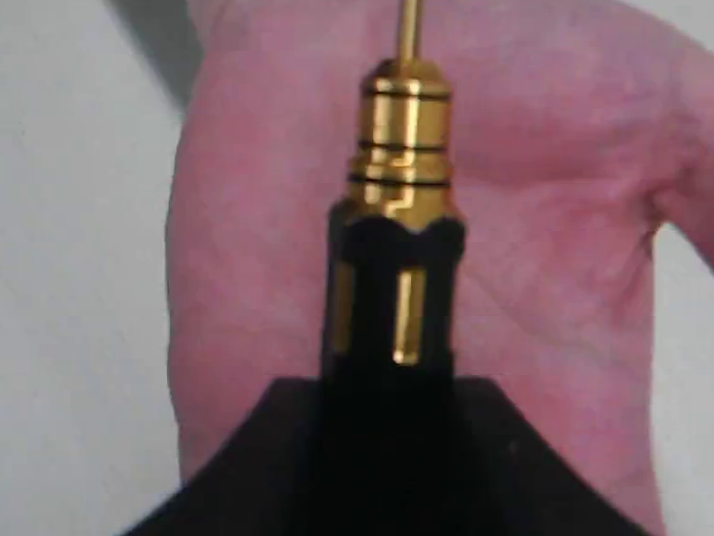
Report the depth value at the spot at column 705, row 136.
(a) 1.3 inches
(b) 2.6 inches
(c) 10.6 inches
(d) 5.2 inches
(d) 5.2 inches

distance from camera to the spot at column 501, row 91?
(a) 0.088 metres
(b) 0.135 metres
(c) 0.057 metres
(b) 0.135 metres

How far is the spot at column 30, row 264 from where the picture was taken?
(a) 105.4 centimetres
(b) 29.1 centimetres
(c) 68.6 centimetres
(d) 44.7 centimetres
(b) 29.1 centimetres

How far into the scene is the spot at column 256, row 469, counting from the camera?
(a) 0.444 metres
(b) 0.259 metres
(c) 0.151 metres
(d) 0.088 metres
(d) 0.088 metres

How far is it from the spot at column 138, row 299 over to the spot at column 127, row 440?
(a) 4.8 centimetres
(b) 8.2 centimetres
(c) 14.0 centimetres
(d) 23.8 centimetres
(a) 4.8 centimetres

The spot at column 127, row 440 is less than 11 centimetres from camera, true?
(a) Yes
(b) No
(b) No

